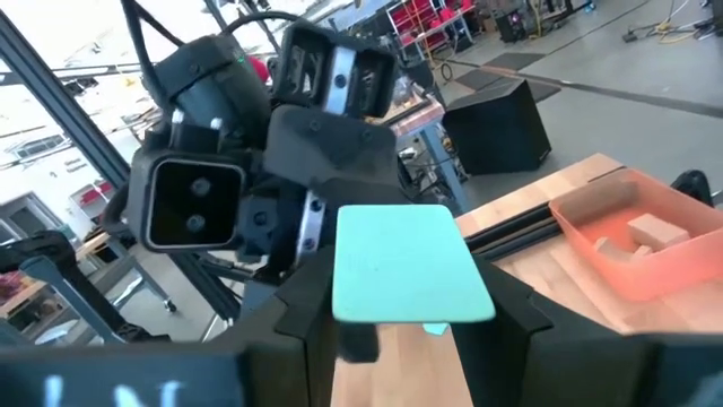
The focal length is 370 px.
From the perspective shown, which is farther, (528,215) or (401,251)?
(528,215)

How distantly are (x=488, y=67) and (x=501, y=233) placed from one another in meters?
5.096

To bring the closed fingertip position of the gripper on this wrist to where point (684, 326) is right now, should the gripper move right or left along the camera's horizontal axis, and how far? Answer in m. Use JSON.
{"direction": "right", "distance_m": 0.332}

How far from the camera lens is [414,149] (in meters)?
3.060

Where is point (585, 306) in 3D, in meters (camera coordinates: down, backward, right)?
(0.135, -0.463, 0.288)

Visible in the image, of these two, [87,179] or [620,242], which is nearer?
[620,242]

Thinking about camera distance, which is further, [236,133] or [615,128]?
[615,128]

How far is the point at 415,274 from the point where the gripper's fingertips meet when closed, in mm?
38

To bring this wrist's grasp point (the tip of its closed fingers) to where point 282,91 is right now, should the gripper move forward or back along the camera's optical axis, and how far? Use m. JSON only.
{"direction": "forward", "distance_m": 0.068}

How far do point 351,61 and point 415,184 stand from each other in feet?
8.616

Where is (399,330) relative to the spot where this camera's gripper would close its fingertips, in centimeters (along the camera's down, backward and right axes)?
(19.3, -48.9, 5.3)

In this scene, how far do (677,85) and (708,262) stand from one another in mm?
2938

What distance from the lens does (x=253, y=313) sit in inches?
2.63

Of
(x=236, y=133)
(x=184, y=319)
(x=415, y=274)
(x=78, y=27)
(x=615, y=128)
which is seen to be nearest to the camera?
(x=415, y=274)

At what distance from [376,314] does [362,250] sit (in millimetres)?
18

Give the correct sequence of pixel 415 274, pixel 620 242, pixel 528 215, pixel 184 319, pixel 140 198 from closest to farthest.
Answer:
pixel 415 274, pixel 140 198, pixel 620 242, pixel 528 215, pixel 184 319

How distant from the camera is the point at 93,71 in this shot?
4.089 metres

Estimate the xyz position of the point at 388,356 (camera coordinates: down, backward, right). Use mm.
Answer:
(239, -562, 43)

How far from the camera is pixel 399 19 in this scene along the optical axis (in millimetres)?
5238

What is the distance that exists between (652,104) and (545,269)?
269.8 cm

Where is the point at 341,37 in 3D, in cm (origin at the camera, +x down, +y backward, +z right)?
(-7.9, -17.7, -0.9)

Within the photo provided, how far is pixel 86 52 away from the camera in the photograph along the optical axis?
406.2cm

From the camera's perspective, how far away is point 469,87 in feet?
15.638

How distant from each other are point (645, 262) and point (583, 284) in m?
0.100

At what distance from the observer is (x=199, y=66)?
8.78 inches

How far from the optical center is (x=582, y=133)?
8.620ft

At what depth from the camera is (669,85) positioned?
2583 millimetres
